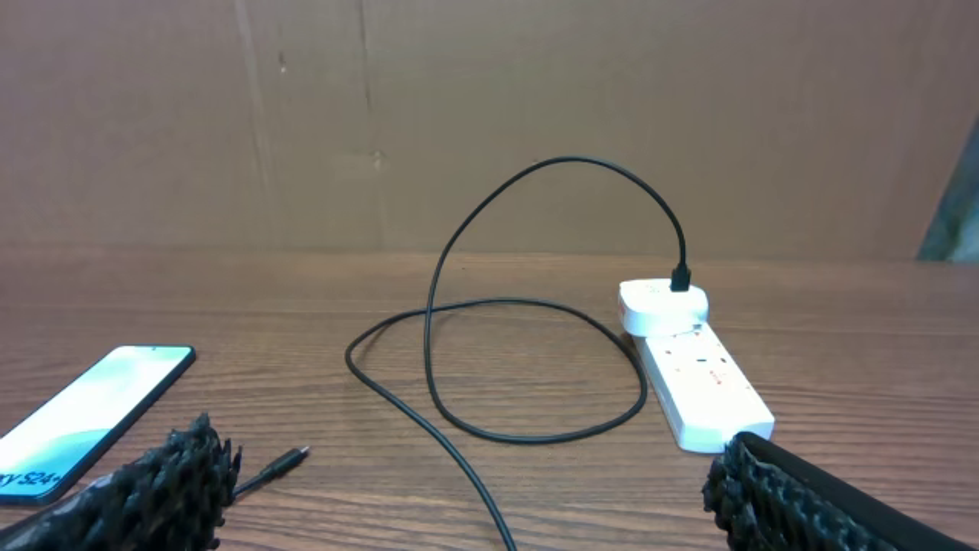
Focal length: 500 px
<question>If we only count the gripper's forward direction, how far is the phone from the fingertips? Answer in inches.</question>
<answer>7.2 inches</answer>
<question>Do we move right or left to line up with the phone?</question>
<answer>Left</answer>
